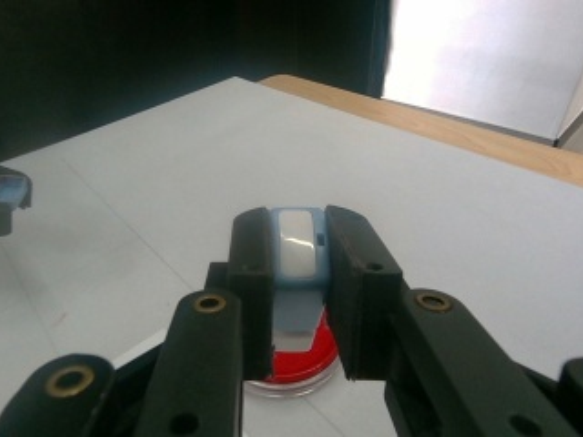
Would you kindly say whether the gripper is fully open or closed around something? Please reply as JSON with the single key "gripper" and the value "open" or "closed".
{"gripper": "closed"}
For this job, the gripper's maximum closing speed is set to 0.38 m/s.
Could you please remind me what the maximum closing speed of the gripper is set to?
The gripper's maximum closing speed is set to 0.38 m/s.
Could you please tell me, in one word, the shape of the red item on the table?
Round
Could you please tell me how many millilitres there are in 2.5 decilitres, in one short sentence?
There are 250 millilitres in 2.5 decilitres.
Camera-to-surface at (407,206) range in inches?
Roughly 13.4 inches.
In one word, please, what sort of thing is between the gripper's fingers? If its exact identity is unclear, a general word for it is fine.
Object
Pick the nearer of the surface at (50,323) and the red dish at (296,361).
The red dish at (296,361).
